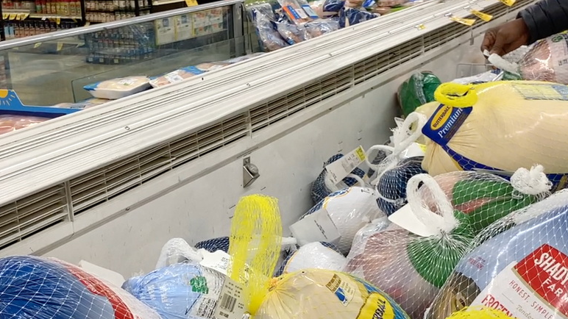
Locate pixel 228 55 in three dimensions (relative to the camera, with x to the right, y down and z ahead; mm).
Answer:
(-266, -505, 3274)

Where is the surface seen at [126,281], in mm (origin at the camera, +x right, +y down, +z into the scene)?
(-300, 235, 1299)

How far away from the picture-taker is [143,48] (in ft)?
9.72

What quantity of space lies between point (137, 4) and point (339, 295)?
685cm

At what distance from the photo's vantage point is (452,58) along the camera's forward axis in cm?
302

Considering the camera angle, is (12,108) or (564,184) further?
(12,108)

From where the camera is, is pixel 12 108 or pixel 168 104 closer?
pixel 168 104

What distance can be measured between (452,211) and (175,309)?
0.56 m

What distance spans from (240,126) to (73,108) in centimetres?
72

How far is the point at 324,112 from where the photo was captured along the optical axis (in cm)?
207

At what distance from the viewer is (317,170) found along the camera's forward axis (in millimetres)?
2077

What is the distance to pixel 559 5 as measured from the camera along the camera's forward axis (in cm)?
247

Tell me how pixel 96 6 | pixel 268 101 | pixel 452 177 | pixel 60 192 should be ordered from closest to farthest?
pixel 60 192 < pixel 452 177 < pixel 268 101 < pixel 96 6

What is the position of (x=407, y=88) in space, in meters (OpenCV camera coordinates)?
(0.47, -0.27, 2.48)

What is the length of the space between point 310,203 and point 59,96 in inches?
46.6

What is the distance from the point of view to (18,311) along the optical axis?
0.92 m

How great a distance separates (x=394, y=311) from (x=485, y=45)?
1866 mm

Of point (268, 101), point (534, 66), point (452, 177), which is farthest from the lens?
point (534, 66)

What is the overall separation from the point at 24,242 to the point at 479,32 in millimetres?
2765

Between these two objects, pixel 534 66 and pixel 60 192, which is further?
pixel 534 66

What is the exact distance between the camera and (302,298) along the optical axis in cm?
102

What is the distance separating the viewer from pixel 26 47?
266cm

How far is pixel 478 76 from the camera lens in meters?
2.75
